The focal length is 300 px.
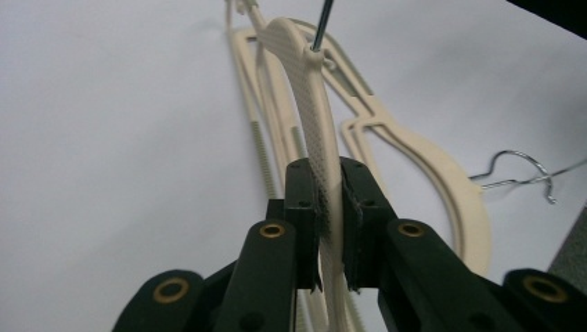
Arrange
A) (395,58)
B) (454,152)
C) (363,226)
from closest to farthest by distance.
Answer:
(363,226), (454,152), (395,58)

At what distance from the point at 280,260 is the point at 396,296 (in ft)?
0.10

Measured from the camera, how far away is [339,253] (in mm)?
90

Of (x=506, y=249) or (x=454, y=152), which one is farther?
(x=454, y=152)

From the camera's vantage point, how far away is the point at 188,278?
61mm

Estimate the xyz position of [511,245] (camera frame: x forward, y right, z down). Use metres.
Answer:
(0.207, 0.151, 0.055)

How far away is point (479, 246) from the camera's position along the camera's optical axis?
0.670ft

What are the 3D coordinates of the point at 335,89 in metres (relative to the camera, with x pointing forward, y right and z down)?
(0.270, 0.038, -0.069)

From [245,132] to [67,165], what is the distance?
127mm

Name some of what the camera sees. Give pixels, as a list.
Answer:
- lifted hanger (319, 148)
- raised hanger (312, 104)

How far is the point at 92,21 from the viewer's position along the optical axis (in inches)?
11.35

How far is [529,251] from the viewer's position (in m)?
0.21

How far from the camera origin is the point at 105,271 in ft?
0.58

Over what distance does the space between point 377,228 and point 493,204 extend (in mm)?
195

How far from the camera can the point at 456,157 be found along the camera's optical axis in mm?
243

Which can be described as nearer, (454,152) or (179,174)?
(179,174)

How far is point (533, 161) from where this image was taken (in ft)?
0.81

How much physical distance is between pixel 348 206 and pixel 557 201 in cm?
23.7
